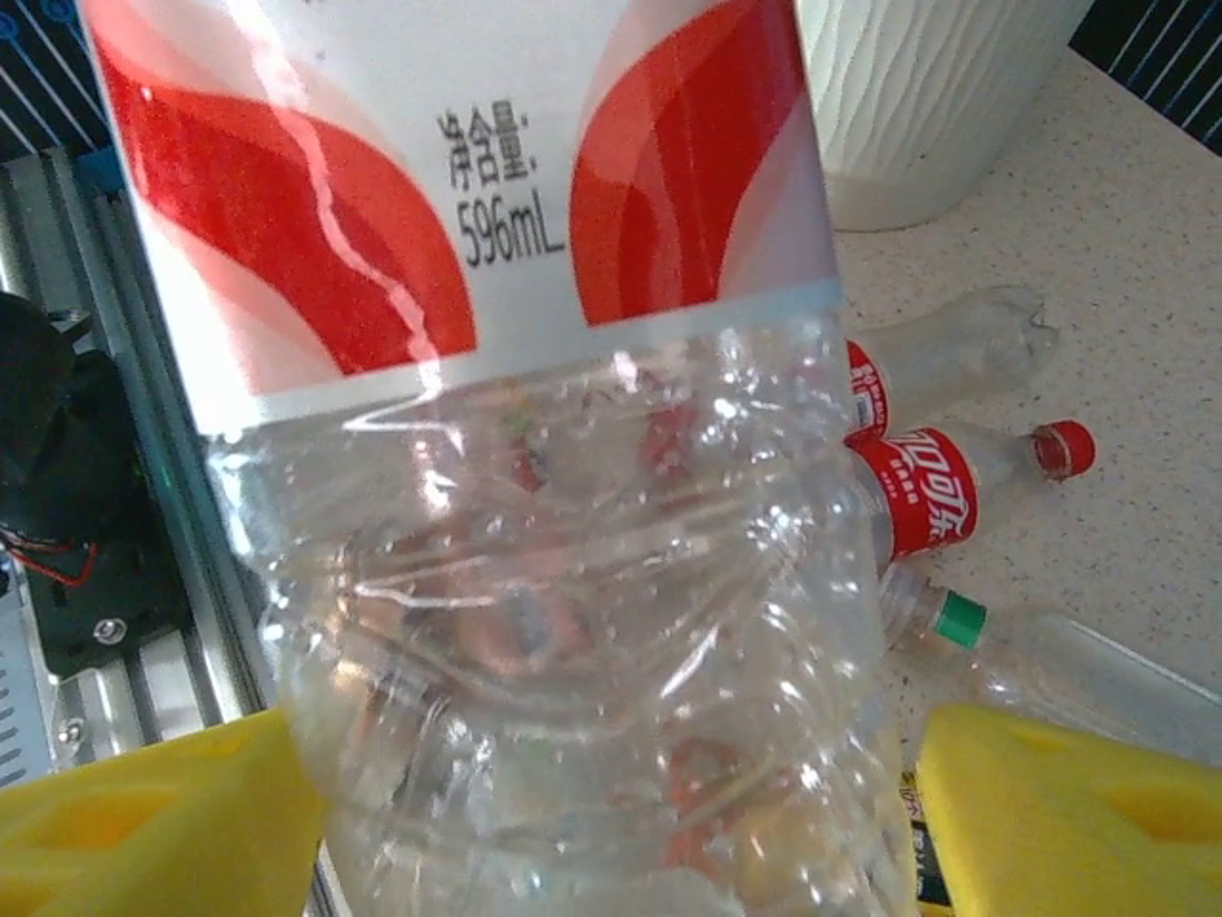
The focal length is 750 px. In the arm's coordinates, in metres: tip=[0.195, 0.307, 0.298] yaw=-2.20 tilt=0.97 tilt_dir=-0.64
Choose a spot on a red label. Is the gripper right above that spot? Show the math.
Red label: at (923, 472)
Going straight down, the gripper lands at: (620, 843)
Offset right in the picture: about 0.148 m
Offset up in the picture: about 0.157 m
Picture right, in the arm's axes = (cos(yaw), sin(yaw)) = (cos(-2.20), sin(-2.20)) = (-0.589, -0.808)
Picture up, in the arm's axes = (-sin(yaw), cos(yaw)) = (0.808, -0.589)
Move = offset right * picture right + offset up * picture up = 0.148 * (-0.589, -0.808) + 0.157 * (0.808, -0.589) = (0.040, -0.212) m
New position = tip + move = (0.195, 0.307) + (0.040, -0.212) = (0.235, 0.095) m
Length of the move = sqrt(0.040^2 + (-0.212)^2) = 0.216 m
Lined up (within 0.02 m)? 0.216 >= 0.02, so no
